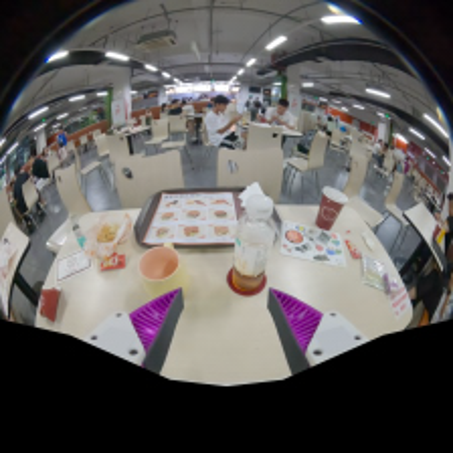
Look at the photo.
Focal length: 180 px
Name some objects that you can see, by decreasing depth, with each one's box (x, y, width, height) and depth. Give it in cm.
beige chair: [144, 119, 26, 33]; 301.2 cm
beige chair: [285, 131, 43, 61]; 178.4 cm
beige chair: [247, 123, 36, 27]; 161.7 cm
beige chair: [342, 154, 42, 75]; 117.6 cm
beige chair: [216, 148, 67, 56]; 81.6 cm
beige chair: [115, 150, 69, 58]; 77.7 cm
sticker sheet: [144, 192, 95, 53]; 55.6 cm
brown serving tray: [133, 188, 148, 61]; 49.7 cm
sticker sheet: [281, 222, 65, 45]; 48.8 cm
red paper cup: [315, 186, 33, 45]; 45.9 cm
red sauce packet: [346, 241, 16, 18]; 45.5 cm
food wrapper: [83, 214, 50, 47]; 43.8 cm
red sauce packet: [101, 253, 24, 18]; 39.6 cm
yellow mug: [138, 243, 50, 54]; 36.9 cm
clear plastic bottle: [233, 194, 42, 97]; 27.1 cm

